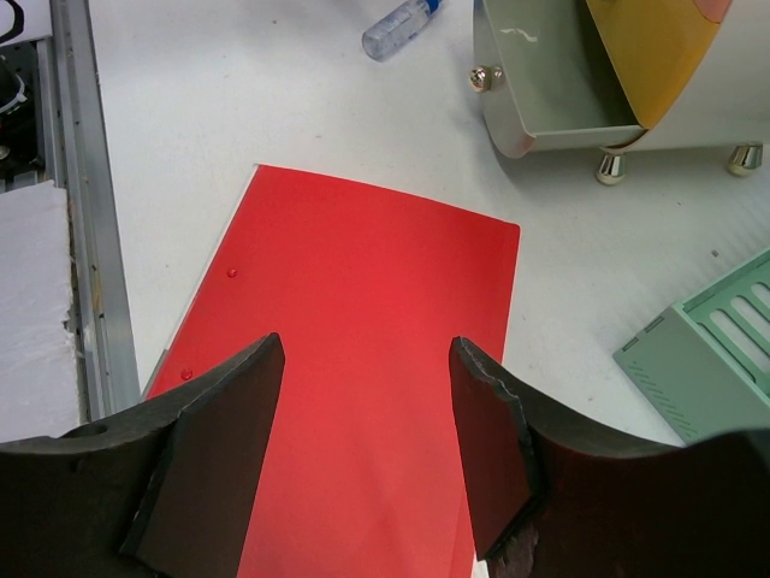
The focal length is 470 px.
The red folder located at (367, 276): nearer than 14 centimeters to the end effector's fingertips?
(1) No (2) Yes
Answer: (1) No
